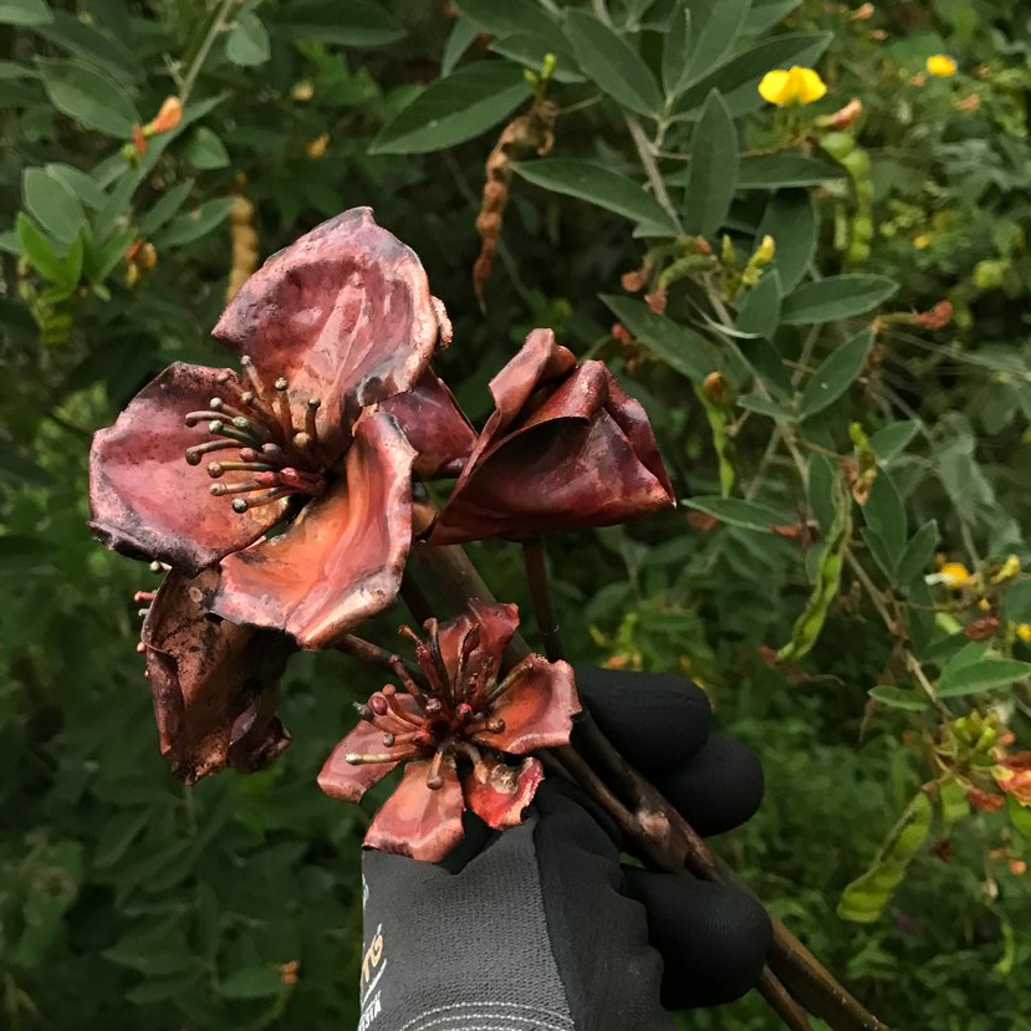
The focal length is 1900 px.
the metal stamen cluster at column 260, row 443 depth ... 59.3 cm
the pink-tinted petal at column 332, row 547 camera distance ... 56.4 cm
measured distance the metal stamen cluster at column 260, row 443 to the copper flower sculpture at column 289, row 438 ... 1.3 cm
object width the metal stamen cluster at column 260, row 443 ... 4.3 cm
